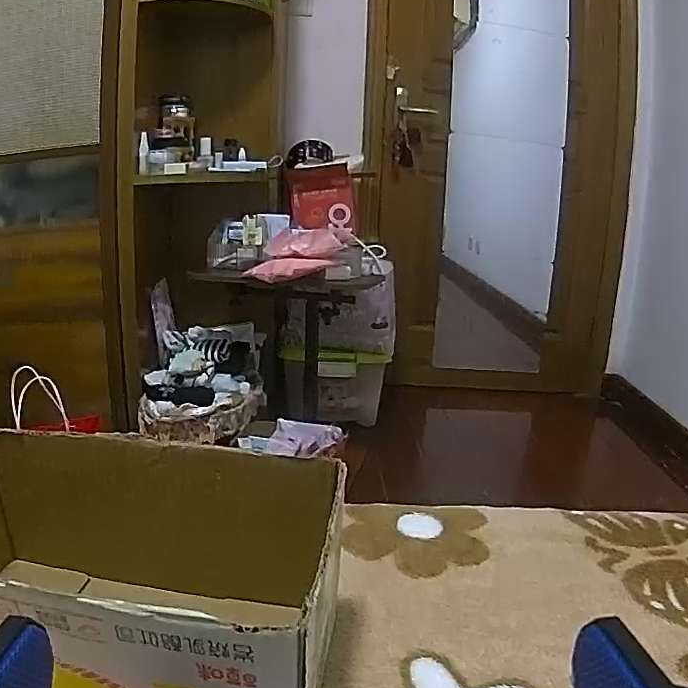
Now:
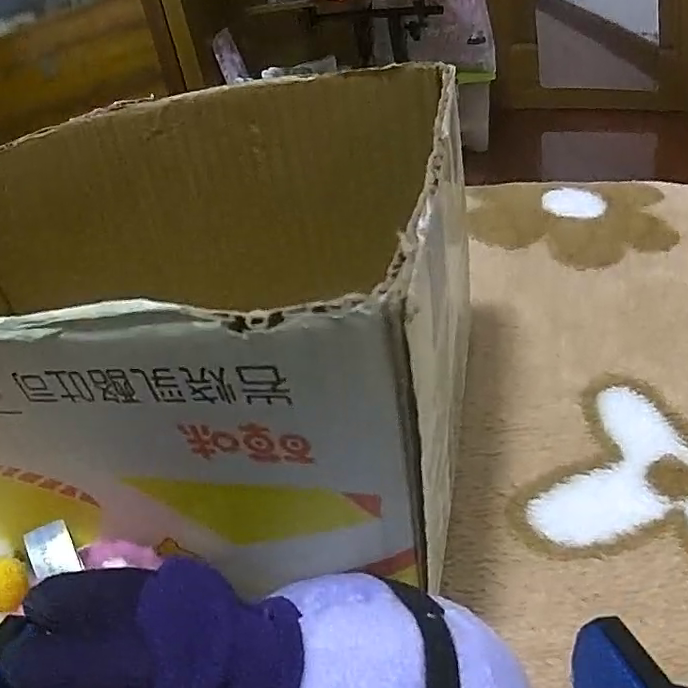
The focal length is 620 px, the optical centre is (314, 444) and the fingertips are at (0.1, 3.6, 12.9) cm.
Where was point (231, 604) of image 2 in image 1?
out of view
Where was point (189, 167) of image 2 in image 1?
[170, 486]
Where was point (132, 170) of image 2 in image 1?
[132, 477]
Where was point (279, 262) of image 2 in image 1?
[219, 559]
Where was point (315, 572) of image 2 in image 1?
out of view
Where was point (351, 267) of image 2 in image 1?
[264, 570]
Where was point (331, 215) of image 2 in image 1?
[257, 539]
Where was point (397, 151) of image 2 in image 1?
[305, 511]
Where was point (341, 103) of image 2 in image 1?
[276, 474]
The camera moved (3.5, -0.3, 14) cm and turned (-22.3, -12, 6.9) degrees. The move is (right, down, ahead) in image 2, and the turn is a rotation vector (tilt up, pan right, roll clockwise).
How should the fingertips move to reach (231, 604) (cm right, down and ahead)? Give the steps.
Same point in image 1: out of view, so can't triangulate
Depth by eye ≈ 9.9 cm
Right of the camera ≈ -1.4 cm
Down from the camera ≈ 2.7 cm
Offset = (right, down, depth) - fingertips = (-1.4, 2.7, 9.9) - (0.1, 3.6, 12.9) = (-1.5, -0.9, -3.0) cm
Between the fingers? maybe
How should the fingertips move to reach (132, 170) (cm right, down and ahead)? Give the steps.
Same point in image 1: (132, 477)
Lens distortion: too large to triangulate
Depth by eye ≈ 22.6 cm
Right of the camera ≈ -7.4 cm
Down from the camera ≈ -11.1 cm
Offset = (right, down, depth) - fingertips = (-7.4, -11.1, 22.6) - (0.1, 3.6, 12.9) = (-7.5, -14.7, 9.7) cm
Between the fingers? no
